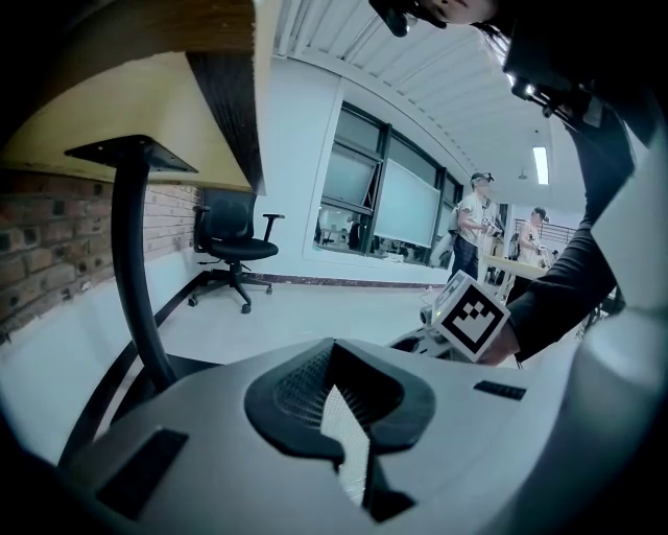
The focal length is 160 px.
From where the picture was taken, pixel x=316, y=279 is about 184.2 cm away.
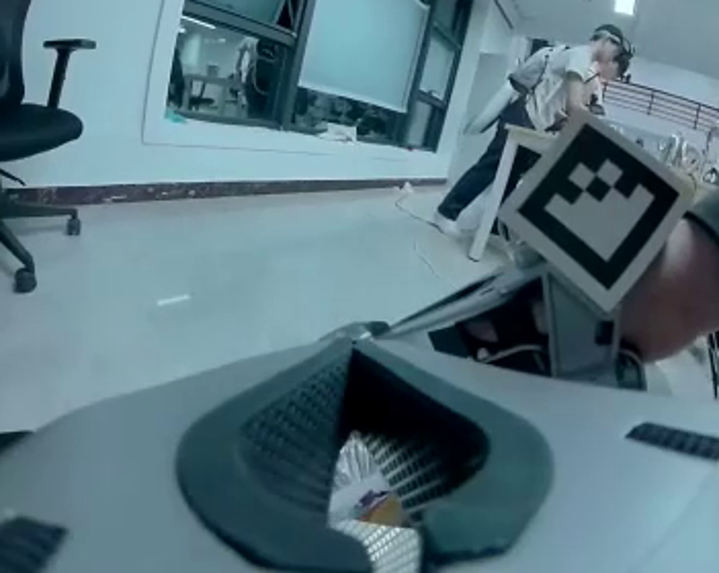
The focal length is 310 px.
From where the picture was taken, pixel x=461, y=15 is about 295.5 cm away.
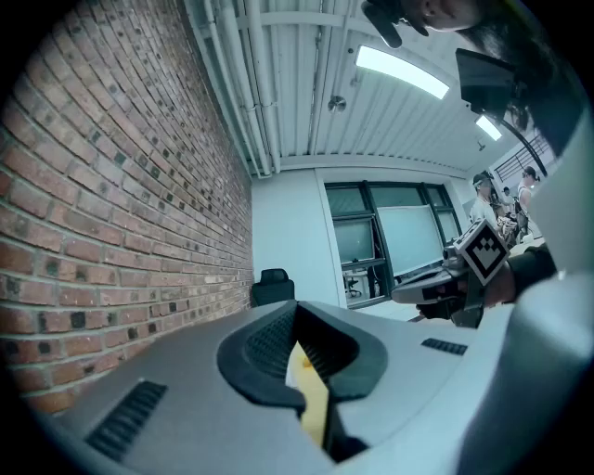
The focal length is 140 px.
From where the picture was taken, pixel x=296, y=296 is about 167.6 cm away.
